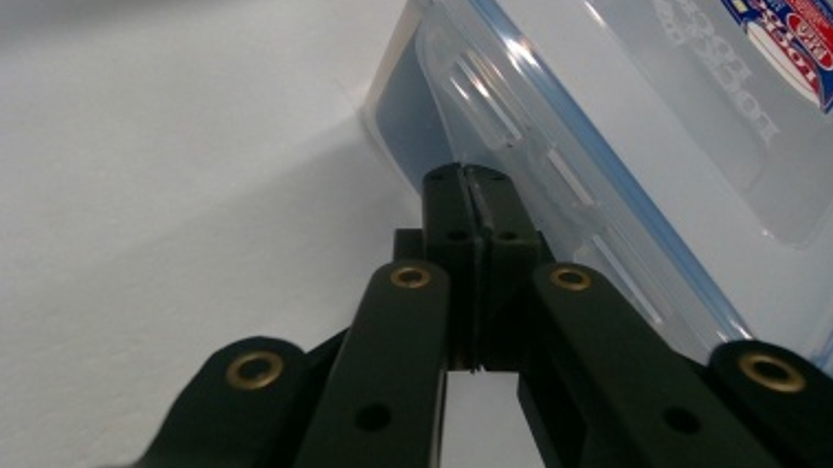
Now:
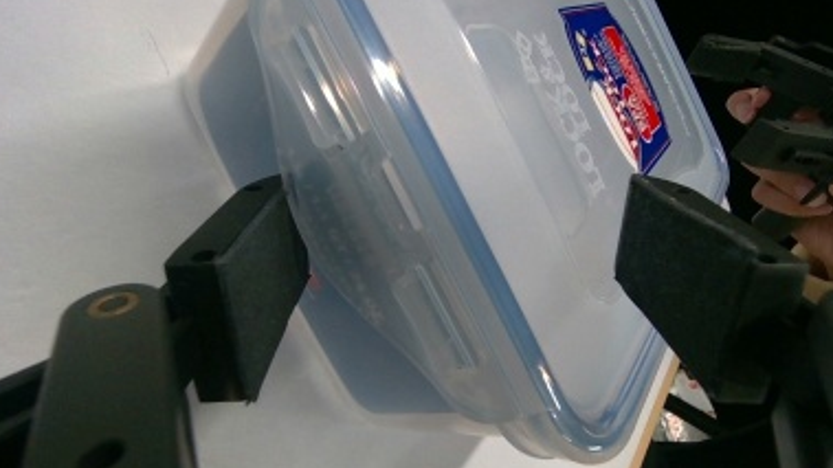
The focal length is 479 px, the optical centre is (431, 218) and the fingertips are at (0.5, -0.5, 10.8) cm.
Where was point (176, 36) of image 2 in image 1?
[354, 76]
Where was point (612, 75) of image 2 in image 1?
[771, 9]
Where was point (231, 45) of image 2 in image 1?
[398, 72]
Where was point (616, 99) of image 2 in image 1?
[780, 34]
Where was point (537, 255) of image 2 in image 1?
[712, 212]
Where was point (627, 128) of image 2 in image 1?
[799, 61]
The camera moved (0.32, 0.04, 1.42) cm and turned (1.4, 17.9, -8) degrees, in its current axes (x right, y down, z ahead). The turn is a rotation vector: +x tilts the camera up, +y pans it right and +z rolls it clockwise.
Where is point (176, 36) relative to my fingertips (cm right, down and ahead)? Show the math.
Same point in image 1: (354, 76)
Lens distortion: small, but the parallax is too slight for a reliable depth
Depth by eye ≈ 12.7 cm
Right of the camera = (x - centre x) · depth / focal length = (176 - 431) · 12.7 / 479 = -6.8 cm
Down from the camera = (y - centre y) · depth / focal length = (36 - 218) · 12.7 / 479 = -4.8 cm
Offset = (right, down, depth) - fingertips = (-6.8, -4.8, 12.7) - (0.5, -0.5, 10.8) = (-7.3, -4.3, 1.9) cm
Between the fingers? no
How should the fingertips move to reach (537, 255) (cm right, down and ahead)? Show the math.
Same point in image 1: (712, 212)
Lens distortion: small
With the camera's turn undone = (712, 212) rotated by (-1.4, -17.9, 8) degrees = (535, 249)
Parallax in y = 249 - 255 = -6 px, too small to triangulate
Depth by eye ≈ 10.7 cm
Right of the camera = (x - centre x) · depth / focal length = (537 - 431) · 10.7 / 479 = 2.4 cm
Down from the camera = (y - centre y) · depth / focal length = (255 - 218) · 10.7 / 479 = 0.8 cm
Offset = (right, down, depth) - fingertips = (2.4, 0.8, 10.7) - (0.5, -0.5, 10.8) = (1.9, 1.3, -0.1) cm
Between the fingers? maybe
